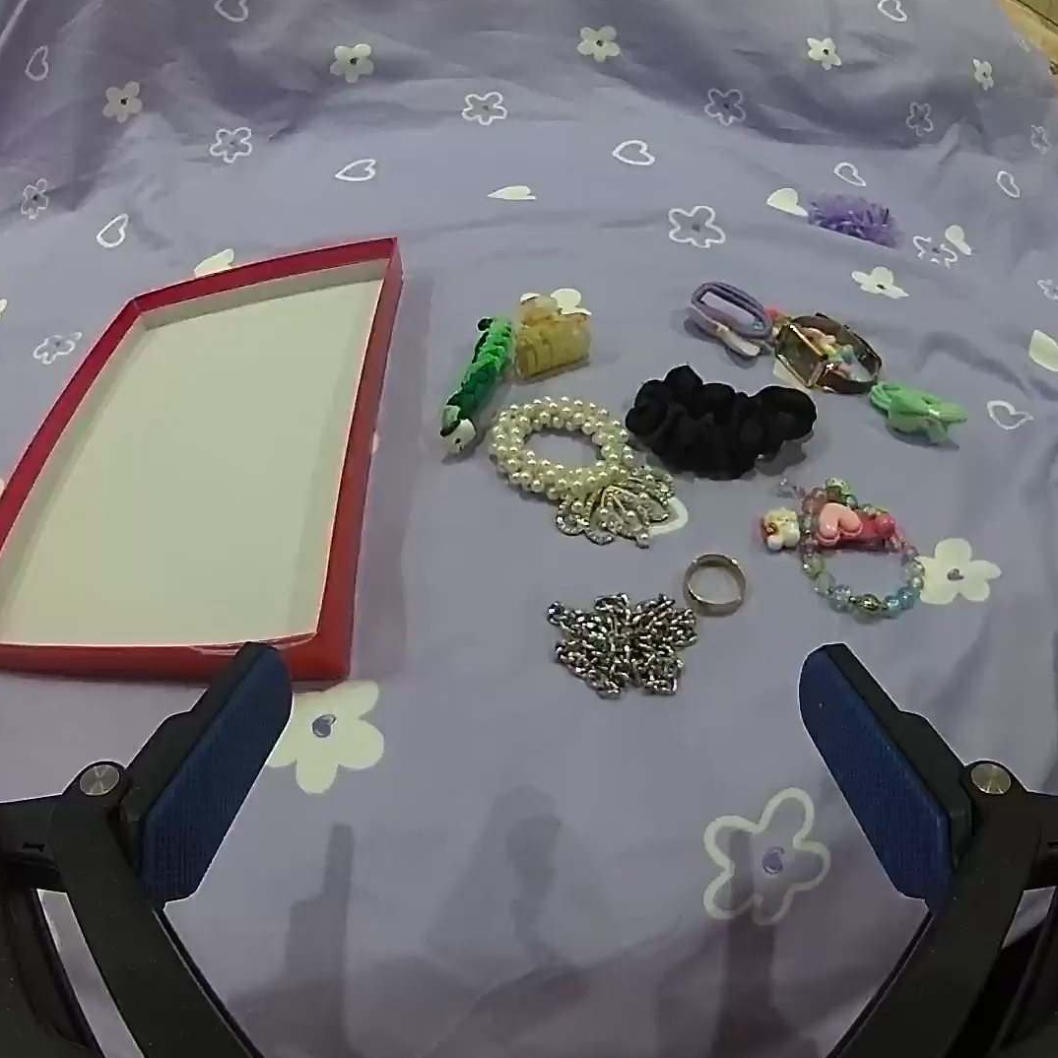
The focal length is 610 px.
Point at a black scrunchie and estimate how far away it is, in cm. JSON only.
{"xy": [718, 418], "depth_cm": 27.6}
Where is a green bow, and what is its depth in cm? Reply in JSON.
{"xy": [918, 410], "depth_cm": 26.7}
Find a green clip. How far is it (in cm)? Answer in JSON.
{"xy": [481, 378], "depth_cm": 27.4}
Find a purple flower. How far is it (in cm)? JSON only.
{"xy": [854, 218], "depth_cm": 41.0}
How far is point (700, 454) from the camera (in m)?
0.258
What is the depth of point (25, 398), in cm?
30.7
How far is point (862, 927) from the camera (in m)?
0.127
